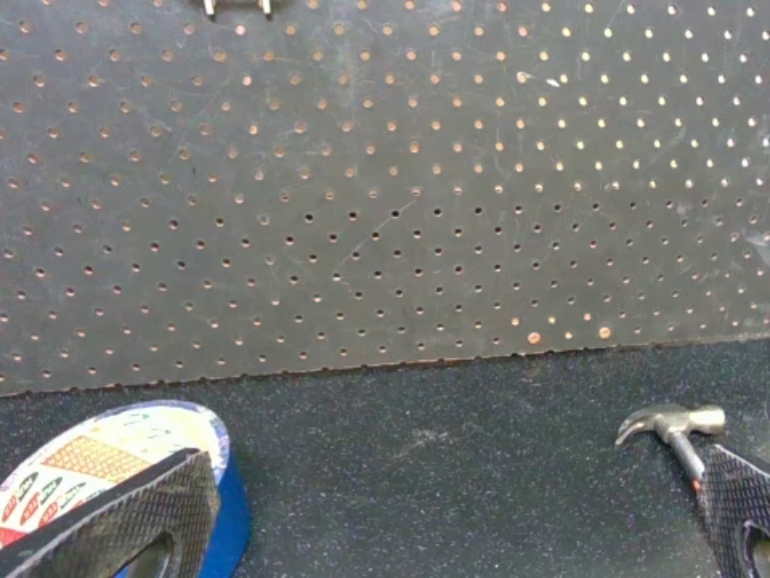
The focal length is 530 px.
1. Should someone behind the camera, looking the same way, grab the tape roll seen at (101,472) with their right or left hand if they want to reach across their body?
Right.
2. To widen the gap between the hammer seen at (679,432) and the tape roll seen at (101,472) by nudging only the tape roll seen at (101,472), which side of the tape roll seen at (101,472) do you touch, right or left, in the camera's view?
Right.
